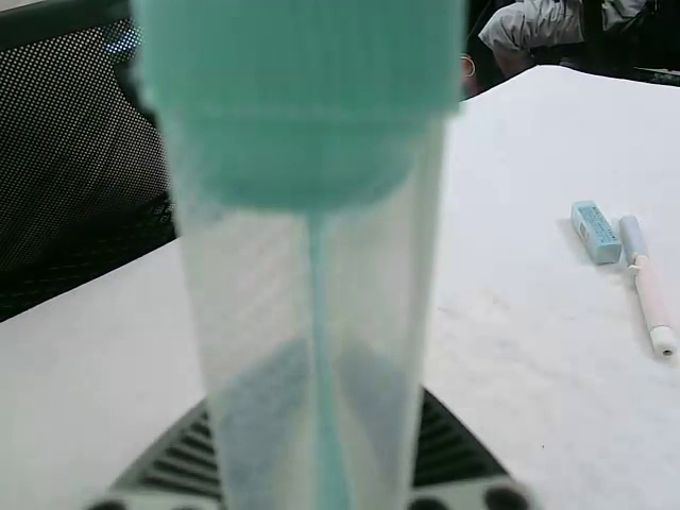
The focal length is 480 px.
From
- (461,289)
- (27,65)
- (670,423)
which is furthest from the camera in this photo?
(27,65)

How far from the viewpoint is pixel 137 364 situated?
31.7cm

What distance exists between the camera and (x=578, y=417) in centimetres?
24.1

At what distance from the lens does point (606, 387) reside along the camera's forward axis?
0.819ft

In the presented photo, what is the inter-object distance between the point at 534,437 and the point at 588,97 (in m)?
0.49

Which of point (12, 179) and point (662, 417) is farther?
point (12, 179)

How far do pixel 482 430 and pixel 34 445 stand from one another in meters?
0.26

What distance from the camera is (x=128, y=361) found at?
12.65 inches

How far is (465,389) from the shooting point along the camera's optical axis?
264mm

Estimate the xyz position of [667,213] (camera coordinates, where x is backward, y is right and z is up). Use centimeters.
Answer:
(-37.2, 25.3, 3.5)

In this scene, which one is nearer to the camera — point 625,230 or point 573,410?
point 573,410

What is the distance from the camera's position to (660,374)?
9.79 inches

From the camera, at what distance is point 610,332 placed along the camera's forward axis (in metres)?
0.27

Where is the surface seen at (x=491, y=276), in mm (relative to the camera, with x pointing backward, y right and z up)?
(-327, 103, -13)

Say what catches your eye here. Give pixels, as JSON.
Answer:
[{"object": "pouch", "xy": [307, 276]}]

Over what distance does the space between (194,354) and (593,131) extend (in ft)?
1.49

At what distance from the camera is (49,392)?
31.6 centimetres

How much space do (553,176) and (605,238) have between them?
0.12 metres
